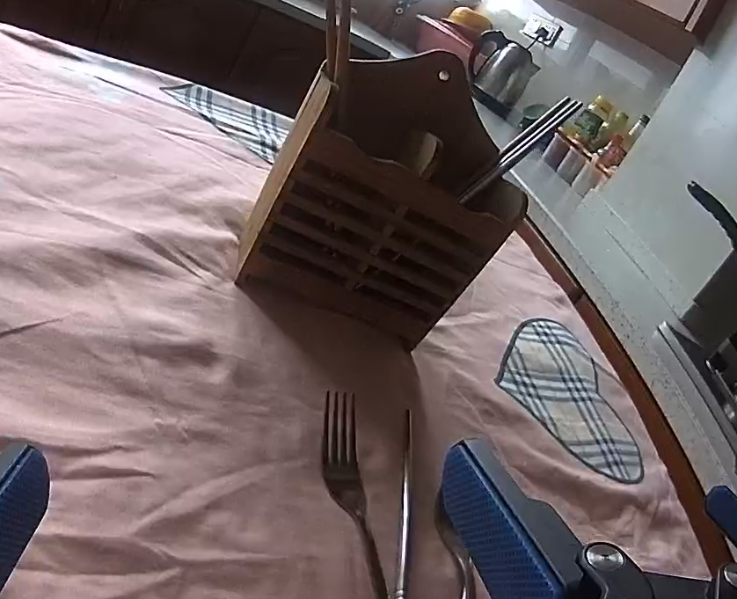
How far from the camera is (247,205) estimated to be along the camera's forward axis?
407 mm

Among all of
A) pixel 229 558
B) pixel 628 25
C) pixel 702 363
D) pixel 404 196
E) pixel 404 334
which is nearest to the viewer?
pixel 229 558

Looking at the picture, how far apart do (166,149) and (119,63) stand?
0.616 feet

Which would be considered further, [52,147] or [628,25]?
[628,25]

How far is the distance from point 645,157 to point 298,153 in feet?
3.184

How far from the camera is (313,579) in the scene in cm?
21.2

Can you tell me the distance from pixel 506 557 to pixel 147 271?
0.262 metres

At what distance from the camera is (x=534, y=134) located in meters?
0.367

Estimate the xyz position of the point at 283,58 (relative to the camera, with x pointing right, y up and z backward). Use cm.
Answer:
(-19.3, 61.4, -127.9)

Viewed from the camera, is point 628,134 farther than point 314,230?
Yes

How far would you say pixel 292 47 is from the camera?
4.152 ft

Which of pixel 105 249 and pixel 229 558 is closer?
pixel 229 558

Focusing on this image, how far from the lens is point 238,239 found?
1.223 feet

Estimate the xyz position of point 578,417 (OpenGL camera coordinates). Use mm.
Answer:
(196, -104, -463)

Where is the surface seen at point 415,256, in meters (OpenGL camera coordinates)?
(0.030, 0.027, -0.345)

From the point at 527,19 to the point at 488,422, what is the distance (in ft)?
5.913

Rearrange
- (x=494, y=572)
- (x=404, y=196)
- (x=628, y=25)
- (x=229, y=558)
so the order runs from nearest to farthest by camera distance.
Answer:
(x=494, y=572), (x=229, y=558), (x=404, y=196), (x=628, y=25)

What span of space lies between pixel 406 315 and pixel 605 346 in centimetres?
40.2

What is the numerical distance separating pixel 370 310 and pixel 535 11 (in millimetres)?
1789

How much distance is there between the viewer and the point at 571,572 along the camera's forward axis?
0.076 meters

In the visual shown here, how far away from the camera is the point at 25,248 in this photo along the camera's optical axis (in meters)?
0.244

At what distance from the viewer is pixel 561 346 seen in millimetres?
543

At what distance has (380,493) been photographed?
0.272m
